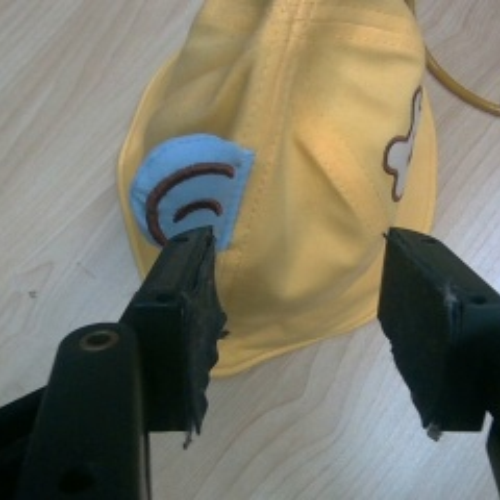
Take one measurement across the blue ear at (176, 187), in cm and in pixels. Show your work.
Real span ≈ 3.6 cm
Edges: (135, 176), (237, 205)
Span in the image = sqrt((237 - 135)^2 + (205 - 176)^2) = 106 px
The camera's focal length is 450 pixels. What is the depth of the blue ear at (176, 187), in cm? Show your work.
Distance from the camera = focal length * real span / span in the image = 450 * 3.6 / 106 = 15.3 cm
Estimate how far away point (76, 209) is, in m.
0.277
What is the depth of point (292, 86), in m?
0.158
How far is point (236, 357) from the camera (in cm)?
23.7
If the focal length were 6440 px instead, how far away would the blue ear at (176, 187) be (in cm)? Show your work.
Distance from the camera = focal length * real span / span in the image = 6440 * 3.6 / 106 = 218.7 cm
